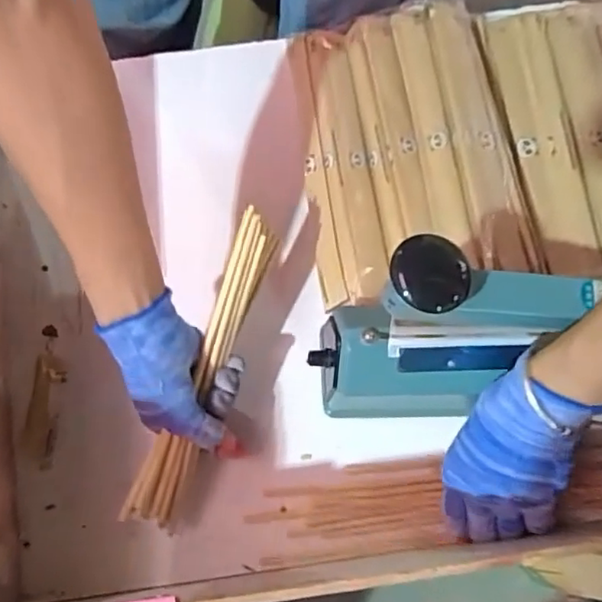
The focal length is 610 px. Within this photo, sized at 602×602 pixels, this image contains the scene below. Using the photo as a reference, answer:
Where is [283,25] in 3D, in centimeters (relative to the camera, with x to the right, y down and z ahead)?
(-2.3, -28.5, 67.7)

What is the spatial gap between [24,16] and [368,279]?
30.5cm

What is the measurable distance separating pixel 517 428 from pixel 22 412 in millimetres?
381

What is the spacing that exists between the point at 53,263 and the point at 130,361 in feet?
0.614

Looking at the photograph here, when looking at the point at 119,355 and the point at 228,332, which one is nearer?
the point at 119,355

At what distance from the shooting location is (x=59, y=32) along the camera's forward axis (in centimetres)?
31.8

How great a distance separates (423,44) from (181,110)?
228mm

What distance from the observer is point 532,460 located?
0.403 metres

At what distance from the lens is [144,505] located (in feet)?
1.376

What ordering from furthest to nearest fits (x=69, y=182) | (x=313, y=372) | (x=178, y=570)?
1. (x=313, y=372)
2. (x=178, y=570)
3. (x=69, y=182)

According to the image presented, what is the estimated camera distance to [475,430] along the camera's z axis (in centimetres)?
42.1

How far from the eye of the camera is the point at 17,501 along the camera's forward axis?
1.488 ft

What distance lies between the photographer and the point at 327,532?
18.18 inches

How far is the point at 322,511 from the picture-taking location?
0.469m

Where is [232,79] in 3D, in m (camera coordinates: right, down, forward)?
(-0.071, -0.214, 0.625)

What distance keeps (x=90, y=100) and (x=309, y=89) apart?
29.5 centimetres

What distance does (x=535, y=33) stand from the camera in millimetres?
594

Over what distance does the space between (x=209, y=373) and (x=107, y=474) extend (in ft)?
0.424

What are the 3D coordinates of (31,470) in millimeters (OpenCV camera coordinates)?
(-221, 139, 465)

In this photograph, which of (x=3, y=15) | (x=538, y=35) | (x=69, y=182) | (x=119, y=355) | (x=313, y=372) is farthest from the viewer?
(x=538, y=35)

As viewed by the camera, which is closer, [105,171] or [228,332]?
[105,171]

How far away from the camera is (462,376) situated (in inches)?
17.49

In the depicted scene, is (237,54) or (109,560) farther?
(237,54)
